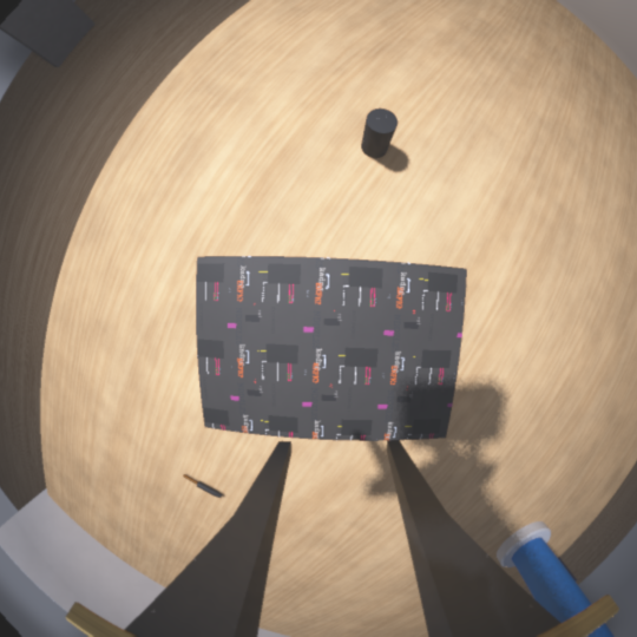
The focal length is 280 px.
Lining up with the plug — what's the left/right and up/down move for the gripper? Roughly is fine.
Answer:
I'd say 142 mm left and 144 mm down.
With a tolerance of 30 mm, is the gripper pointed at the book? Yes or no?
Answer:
Yes.
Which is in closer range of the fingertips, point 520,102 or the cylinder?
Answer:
The cylinder is nearest.
